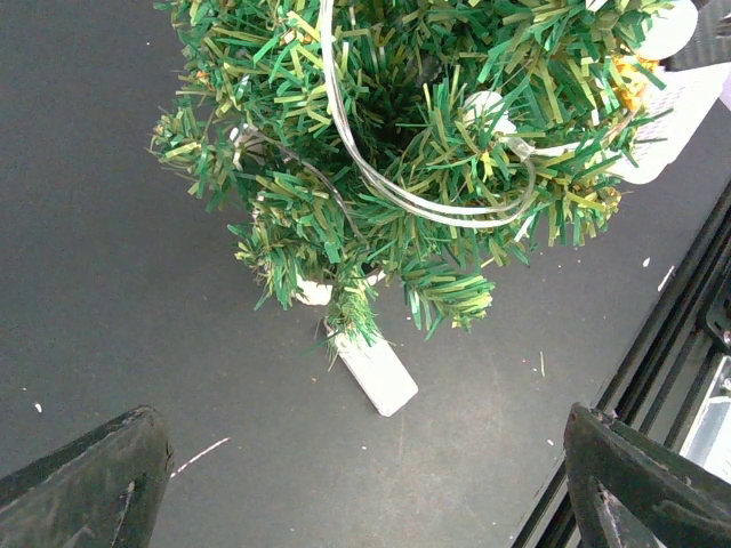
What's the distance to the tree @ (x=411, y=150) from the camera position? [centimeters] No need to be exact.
roughly 15cm
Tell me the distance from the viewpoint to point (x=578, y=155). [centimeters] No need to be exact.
roughly 13cm
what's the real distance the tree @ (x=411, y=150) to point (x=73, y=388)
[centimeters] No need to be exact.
roughly 27cm
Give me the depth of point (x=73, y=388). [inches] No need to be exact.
roughly 11in
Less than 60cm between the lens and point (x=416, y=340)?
yes
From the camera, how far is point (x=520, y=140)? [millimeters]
roughly 140mm
